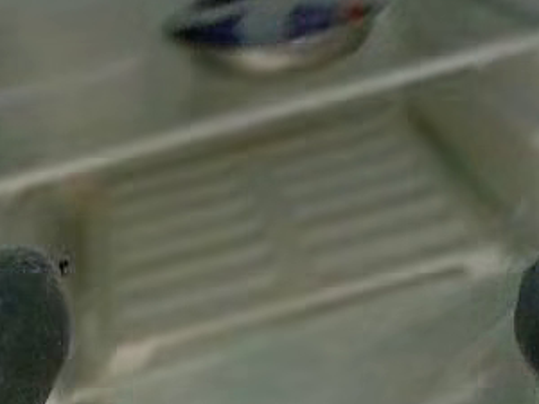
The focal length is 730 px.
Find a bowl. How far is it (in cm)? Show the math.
Pixel: (277, 13)
Endpoints: (169, 38), (389, 2)
Size in the image = sqrt((389 - 169)**2 + (38 - 2)**2) = 223 px
Actual size ~ 14.8 cm
Depth = focal length * actual size / size in the image = 730 * 14.8 / 223 = 48.4 cm
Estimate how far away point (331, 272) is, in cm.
55.1
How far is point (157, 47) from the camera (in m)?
0.488
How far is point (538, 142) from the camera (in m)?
0.516
